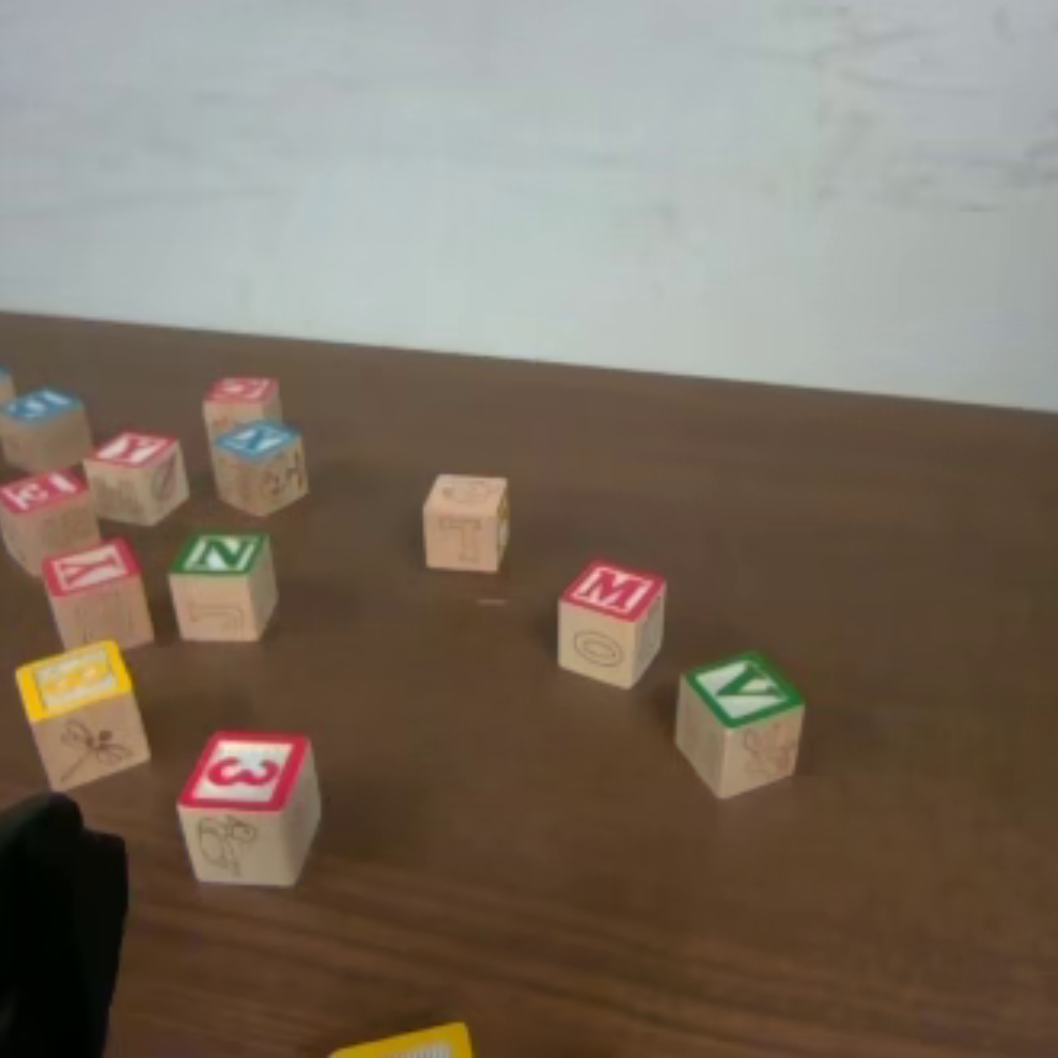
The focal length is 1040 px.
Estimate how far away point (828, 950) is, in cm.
28.5
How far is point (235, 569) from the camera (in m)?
0.39
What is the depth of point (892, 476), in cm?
52.8
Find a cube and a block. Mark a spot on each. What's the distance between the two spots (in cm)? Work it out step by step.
Cube: pixel (735, 700), depth ≈ 32.9 cm
Block: pixel (251, 787), depth ≈ 29.1 cm
Difference across the image ≈ 14.2 cm
Depth difference = 32.9 − 29.1 = 3.8 cm
Distance = √(difference across the image² + depth difference²) = √(14.2² + 3.8²) = 14.7 cm
